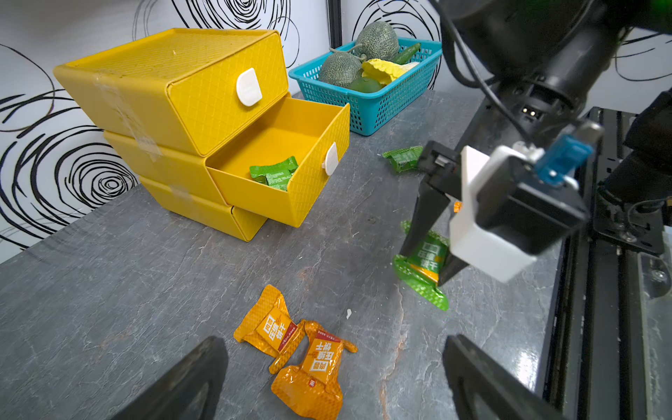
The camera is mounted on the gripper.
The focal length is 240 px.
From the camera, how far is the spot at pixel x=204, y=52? Maybe 29.5cm.
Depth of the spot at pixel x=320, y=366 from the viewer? Depth: 24.1cm.
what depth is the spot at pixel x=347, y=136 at Maybe 37.3cm.
